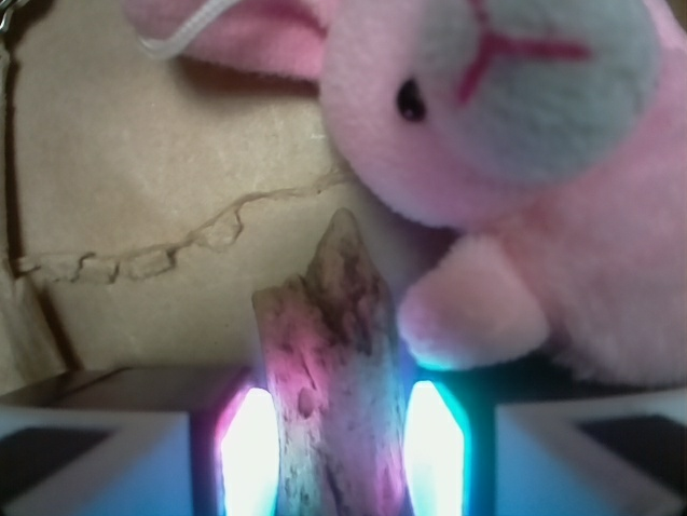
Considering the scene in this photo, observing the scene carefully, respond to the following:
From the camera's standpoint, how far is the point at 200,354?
5.9 centimetres

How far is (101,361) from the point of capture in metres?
0.058

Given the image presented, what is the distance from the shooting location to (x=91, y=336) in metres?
0.058

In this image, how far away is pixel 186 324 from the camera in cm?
5.9

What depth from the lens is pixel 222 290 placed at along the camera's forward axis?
0.194 ft

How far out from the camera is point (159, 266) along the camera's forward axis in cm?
5.8

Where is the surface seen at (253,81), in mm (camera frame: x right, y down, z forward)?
(-15, -29, 57)

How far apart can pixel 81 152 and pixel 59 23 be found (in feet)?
0.076

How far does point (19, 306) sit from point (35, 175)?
23mm

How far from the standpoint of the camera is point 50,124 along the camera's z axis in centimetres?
5.4

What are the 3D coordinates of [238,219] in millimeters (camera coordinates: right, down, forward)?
(-17, -6, 59)

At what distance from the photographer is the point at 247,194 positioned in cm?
5.8

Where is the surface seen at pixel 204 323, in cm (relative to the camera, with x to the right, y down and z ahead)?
(-2.4, 1.1, 5.9)

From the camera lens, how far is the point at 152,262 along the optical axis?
5.8 cm
